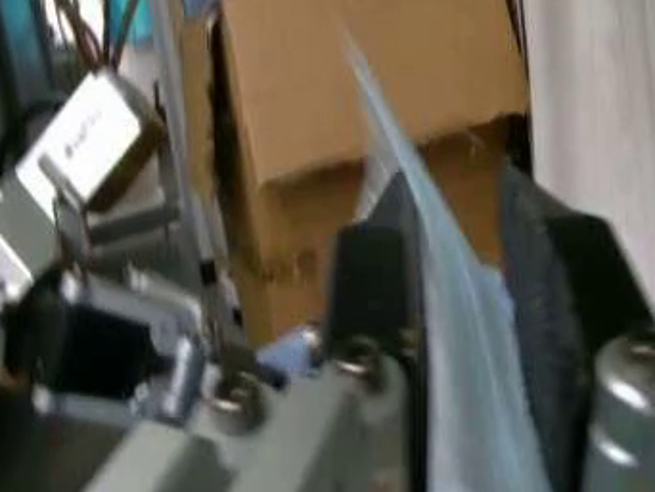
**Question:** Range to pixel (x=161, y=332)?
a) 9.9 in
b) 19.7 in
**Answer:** a

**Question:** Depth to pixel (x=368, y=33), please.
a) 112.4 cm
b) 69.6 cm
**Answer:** b

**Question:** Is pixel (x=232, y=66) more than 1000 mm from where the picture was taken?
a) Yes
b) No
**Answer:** b

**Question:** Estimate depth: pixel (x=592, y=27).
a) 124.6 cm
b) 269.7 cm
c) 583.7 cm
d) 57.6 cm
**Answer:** d

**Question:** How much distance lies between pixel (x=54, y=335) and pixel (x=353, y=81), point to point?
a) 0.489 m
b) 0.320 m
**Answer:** a

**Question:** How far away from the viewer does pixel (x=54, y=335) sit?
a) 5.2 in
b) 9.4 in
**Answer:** b

